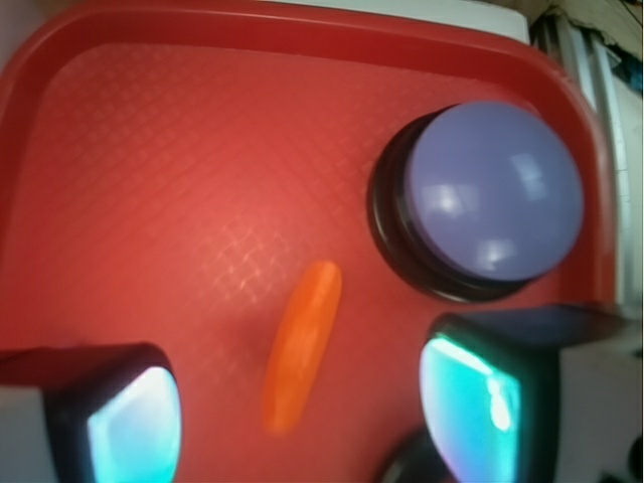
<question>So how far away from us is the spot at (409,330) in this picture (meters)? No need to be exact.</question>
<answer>About 0.15 m.</answer>
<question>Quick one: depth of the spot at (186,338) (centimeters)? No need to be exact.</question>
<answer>15 cm, roughly.</answer>
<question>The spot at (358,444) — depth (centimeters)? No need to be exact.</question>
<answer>Close to 14 cm.</answer>
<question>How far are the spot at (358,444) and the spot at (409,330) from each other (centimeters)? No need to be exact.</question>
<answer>Approximately 5 cm.</answer>
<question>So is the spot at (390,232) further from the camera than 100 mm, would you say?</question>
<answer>yes</answer>
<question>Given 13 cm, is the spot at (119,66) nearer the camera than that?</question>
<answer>no</answer>
